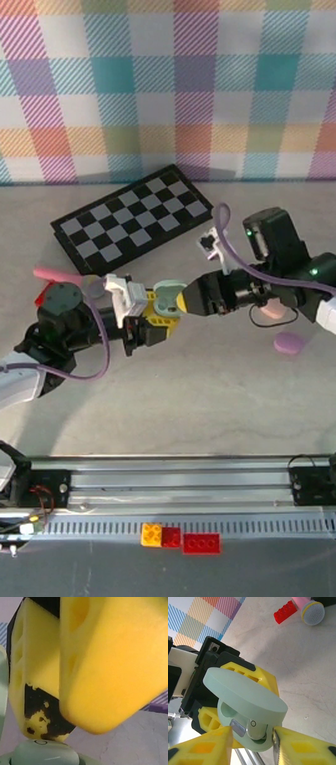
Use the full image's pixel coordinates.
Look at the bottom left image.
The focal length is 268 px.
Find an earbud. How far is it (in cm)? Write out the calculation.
Position in the image: (43, 758)
Opposite edges: (10, 759), (79, 759)
Apparent span = 79 - 10 = 69 px
Actual span ~ 2.1 cm
Distance from the camera = focal length * actual span / apparent span = 268 * 2.1 / 69 = 8.2 cm
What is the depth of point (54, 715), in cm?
10.0
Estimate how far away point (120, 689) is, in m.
0.066
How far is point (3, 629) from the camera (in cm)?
72.3
